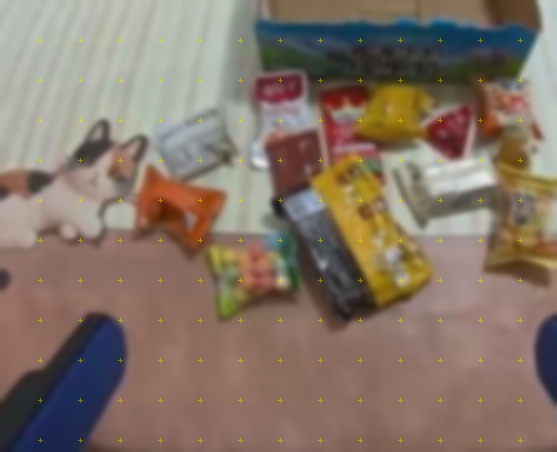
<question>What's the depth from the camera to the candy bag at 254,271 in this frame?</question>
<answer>52.2 centimetres</answer>
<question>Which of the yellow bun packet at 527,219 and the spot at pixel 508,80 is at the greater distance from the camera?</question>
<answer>The spot at pixel 508,80</answer>
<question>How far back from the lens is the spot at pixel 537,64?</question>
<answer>58.5 centimetres</answer>
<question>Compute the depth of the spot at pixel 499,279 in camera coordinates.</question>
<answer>50.9 centimetres</answer>
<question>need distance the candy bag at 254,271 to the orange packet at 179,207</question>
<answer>10.6 centimetres</answer>
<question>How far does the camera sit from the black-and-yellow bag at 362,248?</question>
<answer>50.1 centimetres</answer>
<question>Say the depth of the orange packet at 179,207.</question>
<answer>53.6 centimetres</answer>
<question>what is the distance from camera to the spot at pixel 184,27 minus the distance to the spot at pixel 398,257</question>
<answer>15.7 centimetres</answer>
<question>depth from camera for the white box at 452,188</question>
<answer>51.8 centimetres</answer>
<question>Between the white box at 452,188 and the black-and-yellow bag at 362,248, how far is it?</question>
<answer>12.3 centimetres</answer>
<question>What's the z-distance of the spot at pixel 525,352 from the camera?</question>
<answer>48.0 centimetres</answer>
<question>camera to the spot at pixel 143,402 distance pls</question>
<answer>50.8 centimetres</answer>
